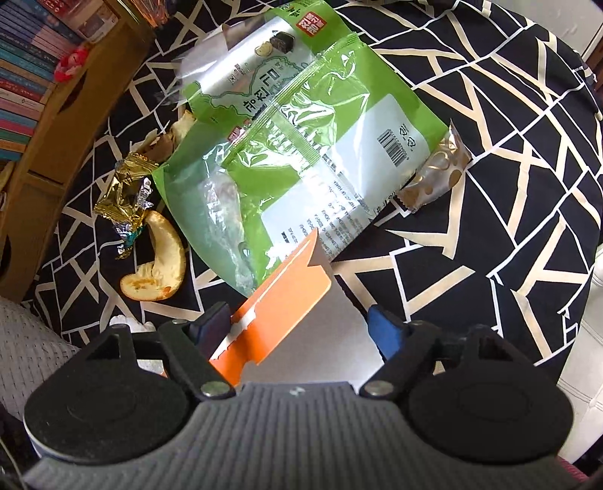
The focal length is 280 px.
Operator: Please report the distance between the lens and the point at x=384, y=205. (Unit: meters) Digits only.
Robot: 0.183
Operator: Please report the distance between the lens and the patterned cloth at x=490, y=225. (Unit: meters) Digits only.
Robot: 0.175
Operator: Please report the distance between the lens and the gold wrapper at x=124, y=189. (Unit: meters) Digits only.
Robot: 0.207
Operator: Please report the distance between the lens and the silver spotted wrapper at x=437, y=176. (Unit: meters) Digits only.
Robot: 0.171
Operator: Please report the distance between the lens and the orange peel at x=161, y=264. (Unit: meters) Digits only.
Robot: 0.221
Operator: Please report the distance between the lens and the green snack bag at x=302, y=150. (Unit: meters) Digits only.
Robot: 0.183
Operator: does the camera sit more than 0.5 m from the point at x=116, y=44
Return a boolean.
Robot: False
